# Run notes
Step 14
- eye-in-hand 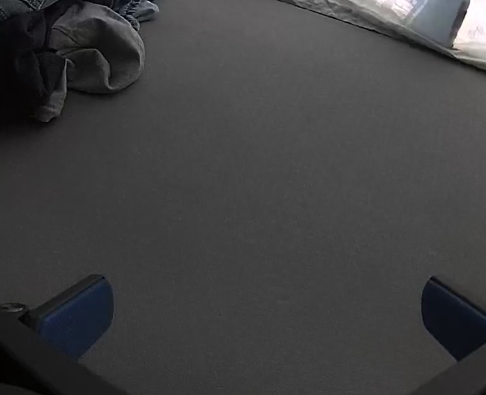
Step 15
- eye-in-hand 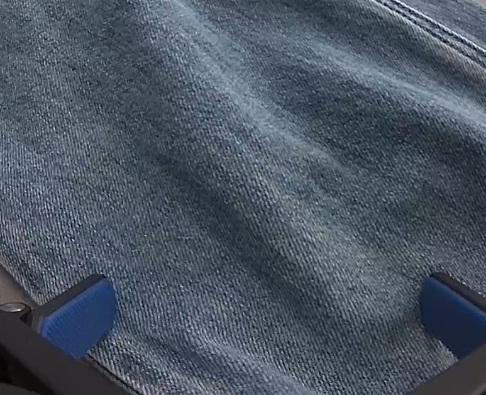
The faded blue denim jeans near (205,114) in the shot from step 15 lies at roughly 162mm from the camera.
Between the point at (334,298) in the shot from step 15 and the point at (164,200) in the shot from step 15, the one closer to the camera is the point at (334,298) in the shot from step 15.
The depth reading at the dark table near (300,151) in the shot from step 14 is 461mm.
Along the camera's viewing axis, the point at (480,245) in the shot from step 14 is 411mm out.
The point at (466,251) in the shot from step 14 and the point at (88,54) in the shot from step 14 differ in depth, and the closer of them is the point at (466,251) in the shot from step 14.
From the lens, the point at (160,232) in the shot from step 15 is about 155mm away.
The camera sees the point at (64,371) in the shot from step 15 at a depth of 74mm.
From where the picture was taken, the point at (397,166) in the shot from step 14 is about 464mm away.
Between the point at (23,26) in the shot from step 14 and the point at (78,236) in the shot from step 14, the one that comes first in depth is the point at (78,236) in the shot from step 14.
